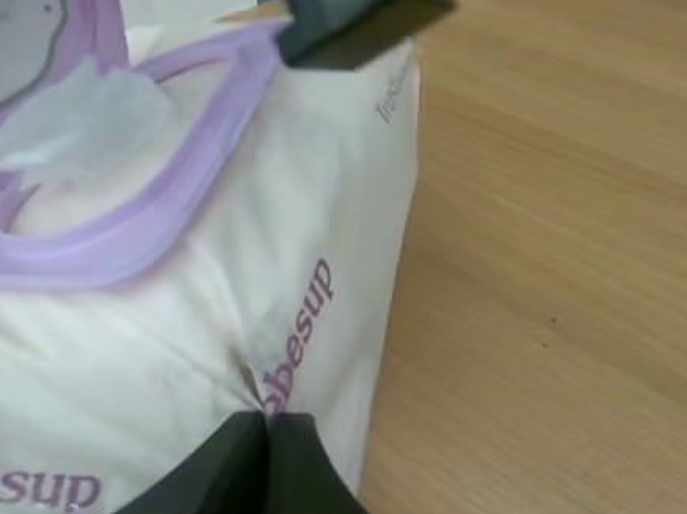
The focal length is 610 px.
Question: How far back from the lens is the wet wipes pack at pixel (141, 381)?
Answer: 11.4 cm.

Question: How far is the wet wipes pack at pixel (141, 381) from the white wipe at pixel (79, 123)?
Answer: 6.7 cm.

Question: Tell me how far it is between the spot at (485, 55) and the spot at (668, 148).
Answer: 11.7 cm.

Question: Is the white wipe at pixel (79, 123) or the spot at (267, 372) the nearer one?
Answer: The spot at (267, 372).

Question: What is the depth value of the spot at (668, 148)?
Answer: 28.8 cm.

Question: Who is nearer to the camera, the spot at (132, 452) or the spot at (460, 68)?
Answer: The spot at (132, 452).

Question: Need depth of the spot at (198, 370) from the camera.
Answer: 11.5 cm.

